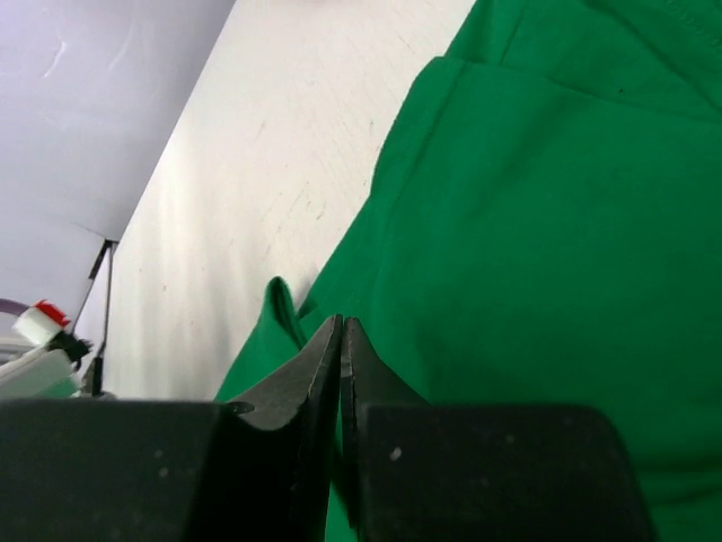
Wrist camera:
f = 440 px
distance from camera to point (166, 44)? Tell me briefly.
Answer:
The picture puts point (166, 44) at a depth of 21.9 in.
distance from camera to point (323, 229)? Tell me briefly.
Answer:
The picture puts point (323, 229) at a depth of 9.8 in.
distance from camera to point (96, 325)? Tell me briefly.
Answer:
The picture puts point (96, 325) at a depth of 26.7 in.
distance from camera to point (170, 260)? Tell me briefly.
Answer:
The picture puts point (170, 260) at a depth of 18.2 in.
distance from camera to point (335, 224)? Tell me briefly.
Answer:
The picture puts point (335, 224) at a depth of 9.5 in.
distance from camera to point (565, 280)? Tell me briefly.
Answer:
The picture puts point (565, 280) at a depth of 5.2 in.
